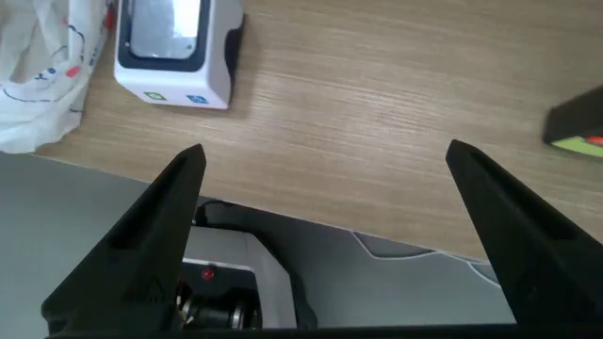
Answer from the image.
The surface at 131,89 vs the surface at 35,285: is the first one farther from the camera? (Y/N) N
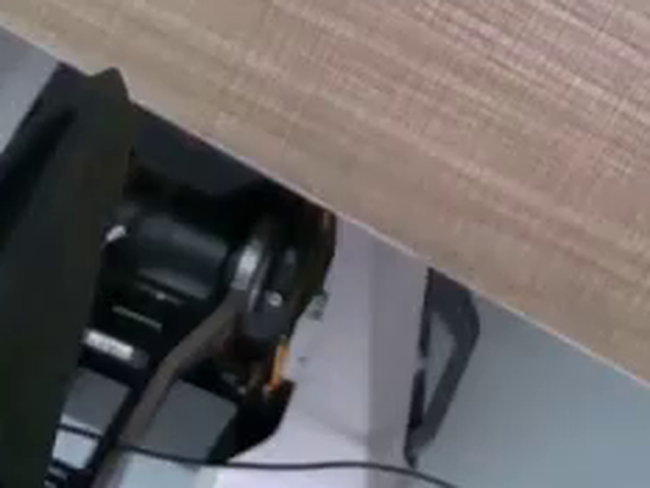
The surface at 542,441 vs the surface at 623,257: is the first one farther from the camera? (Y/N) Y
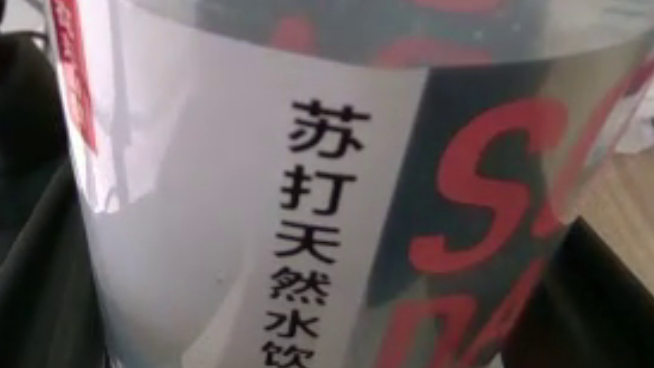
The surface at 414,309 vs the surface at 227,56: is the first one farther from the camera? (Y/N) Y
